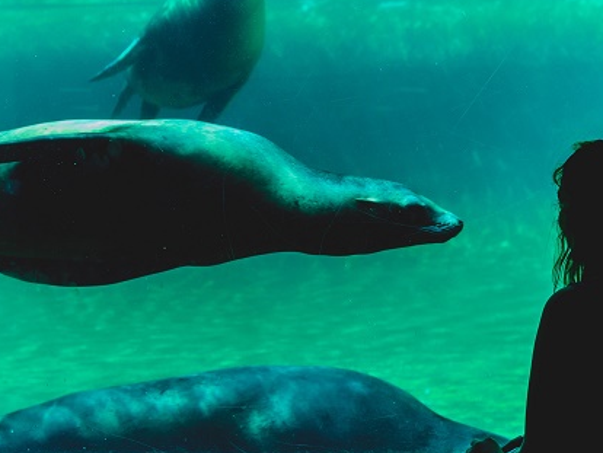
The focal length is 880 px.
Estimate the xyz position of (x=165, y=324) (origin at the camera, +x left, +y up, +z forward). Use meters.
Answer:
(3.63, -2.60, 23.50)

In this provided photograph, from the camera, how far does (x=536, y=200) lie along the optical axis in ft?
75.6

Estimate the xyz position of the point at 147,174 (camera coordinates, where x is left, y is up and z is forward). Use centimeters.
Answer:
(59, 20, 337)

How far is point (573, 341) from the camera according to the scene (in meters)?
1.51

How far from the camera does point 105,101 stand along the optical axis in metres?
21.4

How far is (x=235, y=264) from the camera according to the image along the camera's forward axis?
22.7 metres

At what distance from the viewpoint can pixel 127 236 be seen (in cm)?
340

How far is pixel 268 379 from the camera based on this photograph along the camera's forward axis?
377 centimetres

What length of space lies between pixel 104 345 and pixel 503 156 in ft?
44.8

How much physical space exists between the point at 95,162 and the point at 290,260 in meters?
23.4

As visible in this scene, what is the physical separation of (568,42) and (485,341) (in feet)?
34.4

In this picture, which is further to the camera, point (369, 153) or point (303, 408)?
point (369, 153)

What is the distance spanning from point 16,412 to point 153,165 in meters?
1.22

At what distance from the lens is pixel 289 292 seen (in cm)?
2721

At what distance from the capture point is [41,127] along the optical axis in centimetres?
348

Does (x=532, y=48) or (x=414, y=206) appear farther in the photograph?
(x=532, y=48)

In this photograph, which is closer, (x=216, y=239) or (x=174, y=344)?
(x=216, y=239)

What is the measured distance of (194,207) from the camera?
334 cm

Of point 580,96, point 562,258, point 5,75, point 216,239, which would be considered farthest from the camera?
point 580,96

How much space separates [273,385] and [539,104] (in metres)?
29.4

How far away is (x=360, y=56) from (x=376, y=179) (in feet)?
54.6

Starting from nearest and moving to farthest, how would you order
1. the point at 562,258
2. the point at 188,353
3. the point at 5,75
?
the point at 562,258
the point at 188,353
the point at 5,75

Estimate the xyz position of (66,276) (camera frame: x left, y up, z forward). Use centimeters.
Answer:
(98, -21, 366)
